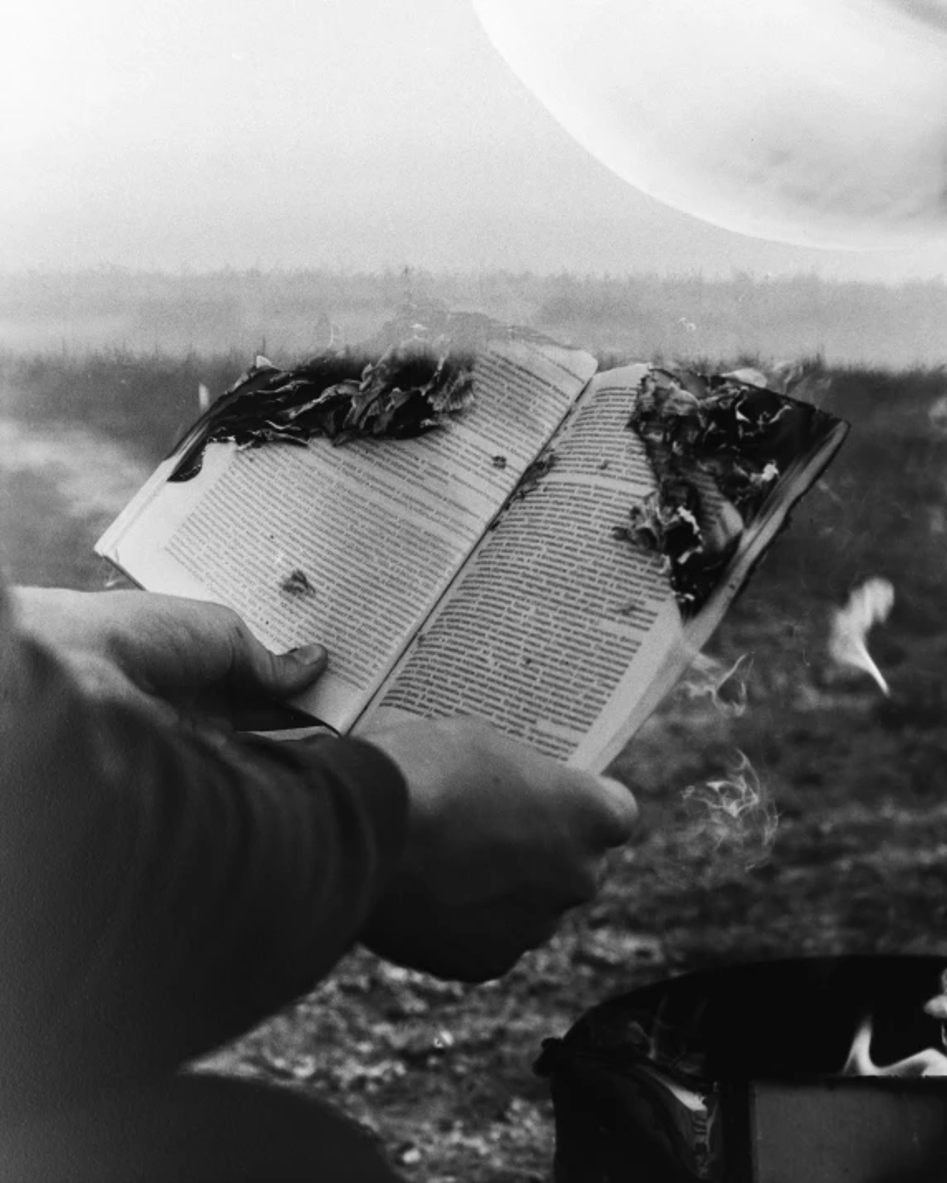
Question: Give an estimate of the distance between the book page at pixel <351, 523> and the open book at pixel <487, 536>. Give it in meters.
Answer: 0.048 meters

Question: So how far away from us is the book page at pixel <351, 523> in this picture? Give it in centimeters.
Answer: 66.7 centimeters

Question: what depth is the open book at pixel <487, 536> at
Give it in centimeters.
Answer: 66.1 centimeters

